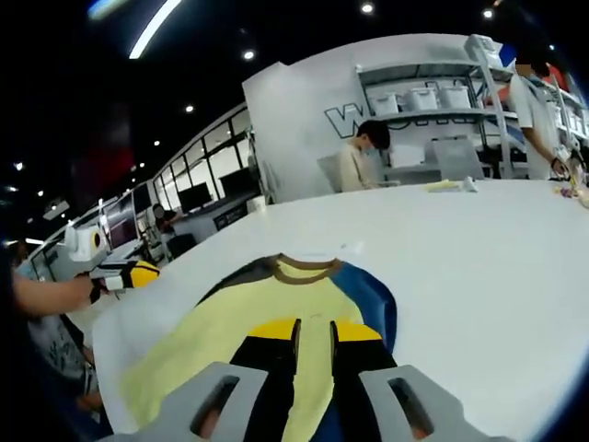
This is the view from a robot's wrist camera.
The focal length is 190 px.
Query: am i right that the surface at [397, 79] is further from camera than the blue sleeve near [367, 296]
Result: yes
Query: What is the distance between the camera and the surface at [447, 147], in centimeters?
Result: Maybe 113.5 cm.
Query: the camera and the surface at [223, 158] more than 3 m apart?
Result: yes
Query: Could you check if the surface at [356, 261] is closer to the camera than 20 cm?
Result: no
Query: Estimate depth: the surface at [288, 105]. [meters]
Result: Roughly 2.353 m from the viewpoint.
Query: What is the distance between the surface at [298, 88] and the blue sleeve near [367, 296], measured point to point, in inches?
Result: That's roughly 113.6 in.
